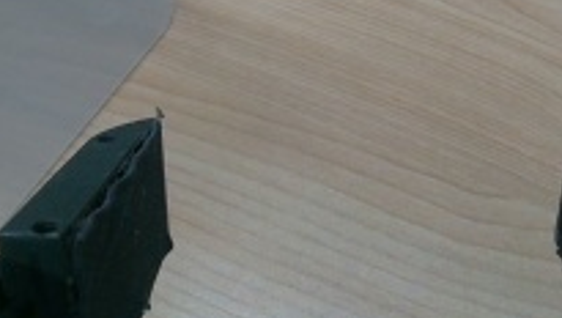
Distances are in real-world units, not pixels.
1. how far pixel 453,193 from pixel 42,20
Somewhere around 0.140 meters.
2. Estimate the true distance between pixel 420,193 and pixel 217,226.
Roughly 0.068 meters.
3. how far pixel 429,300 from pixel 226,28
About 0.132 meters, straight-line.
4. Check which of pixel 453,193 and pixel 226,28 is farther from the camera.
The more distant is pixel 226,28.
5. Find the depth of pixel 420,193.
It's about 0.198 meters away.
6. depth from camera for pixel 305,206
About 0.198 meters from the camera.
